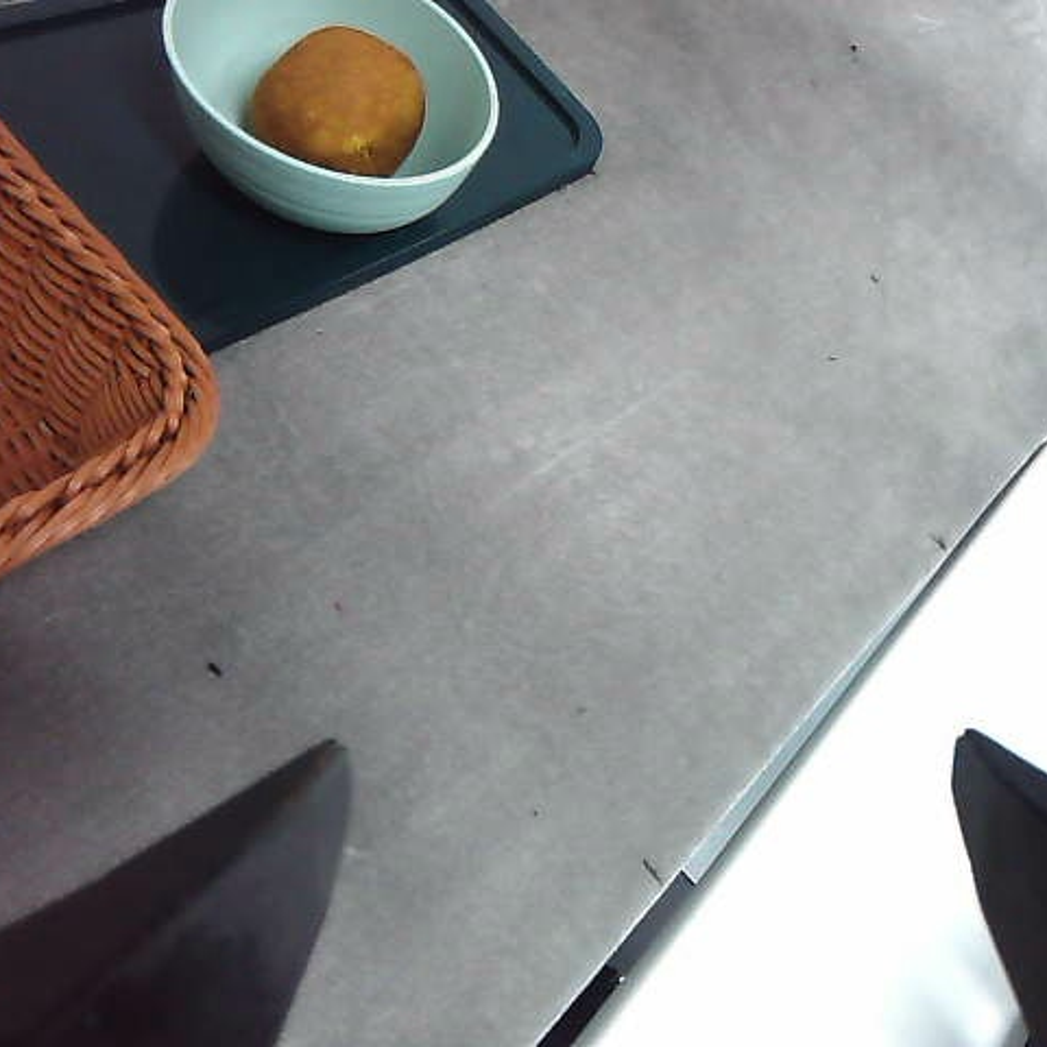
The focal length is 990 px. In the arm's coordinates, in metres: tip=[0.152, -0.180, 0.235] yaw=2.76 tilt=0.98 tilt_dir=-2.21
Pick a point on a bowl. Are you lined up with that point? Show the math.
Bowl: pixel (219, 44)
Spot straight below the gripper: (396, 1002)
Offset right in the picture ≈ -0.121 m
Offset up in the picture ≈ 0.324 m
Picture right, in the arm's axes = (cos(yaw), sin(yaw)) = (cos(2.76), sin(2.76)) = (-0.928, 0.372)
Picture up, in the arm's axes = (-sin(yaw), cos(yaw)) = (-0.372, -0.928)
Move = offset right · picture right + offset up · picture up = -0.121 · (-0.928, 0.372) + 0.324 · (-0.372, -0.928) = (-0.008, -0.346) m
New position = tip + move = (0.152, -0.180) + (-0.008, -0.346) = (0.144, -0.526) m
Distance to move = √((-0.008)² + (-0.346)²) = 0.346 m
Lined up (within 0.02 m)? 0.346 ≥ 0.02, so no
